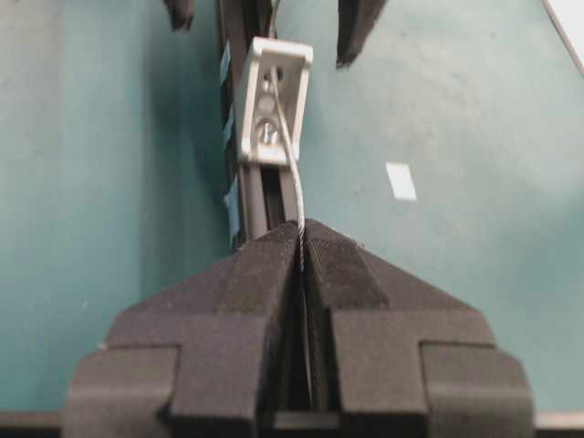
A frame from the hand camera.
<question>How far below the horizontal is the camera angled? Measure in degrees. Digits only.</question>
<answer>55</answer>
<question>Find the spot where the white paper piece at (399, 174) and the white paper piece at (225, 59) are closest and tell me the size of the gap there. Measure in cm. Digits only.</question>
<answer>7.5</answer>
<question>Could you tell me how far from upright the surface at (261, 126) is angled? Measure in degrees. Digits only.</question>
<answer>75</answer>
